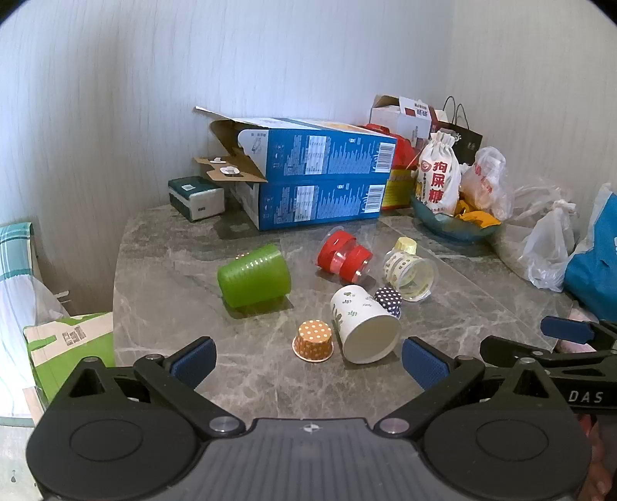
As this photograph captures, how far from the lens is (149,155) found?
576mm

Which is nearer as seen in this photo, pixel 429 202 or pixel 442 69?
pixel 429 202

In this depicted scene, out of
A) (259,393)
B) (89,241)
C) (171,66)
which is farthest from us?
(89,241)

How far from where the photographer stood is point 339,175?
22.44 inches

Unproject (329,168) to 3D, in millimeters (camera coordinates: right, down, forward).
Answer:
(43, -208, 548)

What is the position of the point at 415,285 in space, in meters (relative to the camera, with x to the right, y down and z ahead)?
(0.168, 0.021, 0.430)

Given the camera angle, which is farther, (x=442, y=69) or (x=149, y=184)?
(x=442, y=69)

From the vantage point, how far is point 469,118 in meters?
0.865

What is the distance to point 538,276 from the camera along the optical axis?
1.577ft

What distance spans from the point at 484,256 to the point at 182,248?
0.652 m

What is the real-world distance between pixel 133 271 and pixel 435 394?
0.481 m

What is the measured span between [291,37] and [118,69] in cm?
44.0

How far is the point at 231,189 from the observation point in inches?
25.11

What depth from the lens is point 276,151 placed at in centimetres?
47.4

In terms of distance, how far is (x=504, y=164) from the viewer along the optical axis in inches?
19.66

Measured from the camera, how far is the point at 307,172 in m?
0.530

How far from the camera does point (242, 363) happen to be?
30.6 cm

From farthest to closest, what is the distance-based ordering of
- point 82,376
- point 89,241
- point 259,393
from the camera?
point 89,241, point 259,393, point 82,376

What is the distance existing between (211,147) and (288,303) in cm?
49.0

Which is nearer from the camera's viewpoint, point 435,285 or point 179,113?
point 435,285

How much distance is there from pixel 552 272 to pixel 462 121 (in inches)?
29.02

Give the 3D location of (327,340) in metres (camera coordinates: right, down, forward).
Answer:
(0.022, 0.075, 0.313)

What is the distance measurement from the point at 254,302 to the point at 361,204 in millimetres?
386
